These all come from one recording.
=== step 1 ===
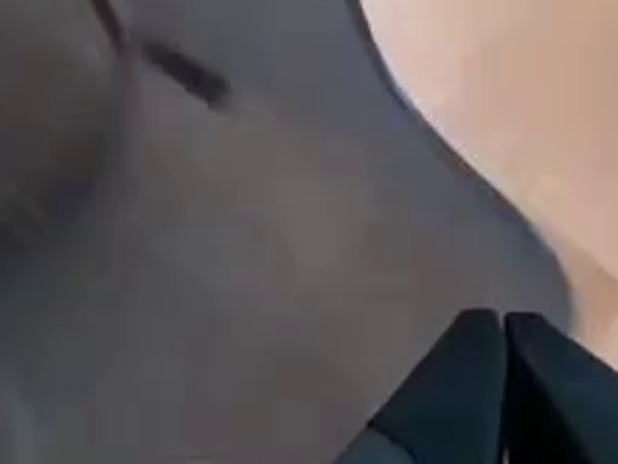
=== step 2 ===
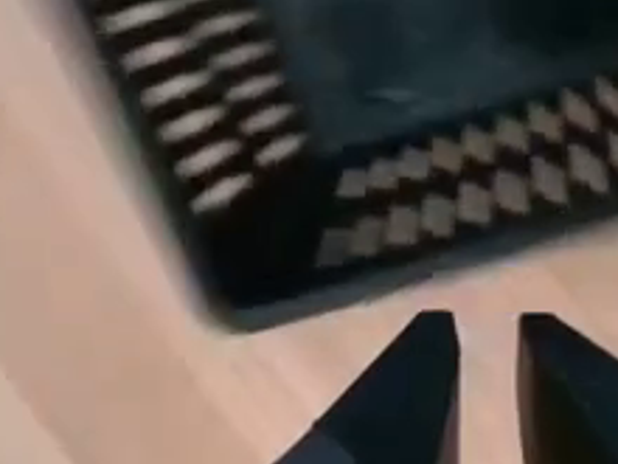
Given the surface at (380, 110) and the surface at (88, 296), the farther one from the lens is the surface at (88, 296).
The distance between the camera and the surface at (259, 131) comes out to 202 millimetres.
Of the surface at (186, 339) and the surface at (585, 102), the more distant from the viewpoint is the surface at (186, 339).
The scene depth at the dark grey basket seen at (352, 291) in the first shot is 158 millimetres.
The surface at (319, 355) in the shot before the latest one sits 155 millimetres from the camera.
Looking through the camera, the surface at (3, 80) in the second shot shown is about 221 millimetres away.
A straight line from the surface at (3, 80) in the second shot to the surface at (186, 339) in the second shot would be 75 millimetres long.
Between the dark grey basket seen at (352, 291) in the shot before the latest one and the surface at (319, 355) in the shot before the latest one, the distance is 13 millimetres.
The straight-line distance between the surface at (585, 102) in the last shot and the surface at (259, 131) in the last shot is 71 millimetres.
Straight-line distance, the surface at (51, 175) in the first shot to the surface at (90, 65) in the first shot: 20 millimetres.
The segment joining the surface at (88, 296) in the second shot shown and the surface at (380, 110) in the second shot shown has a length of 90 millimetres.
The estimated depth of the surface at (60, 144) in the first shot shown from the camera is 154 millimetres.
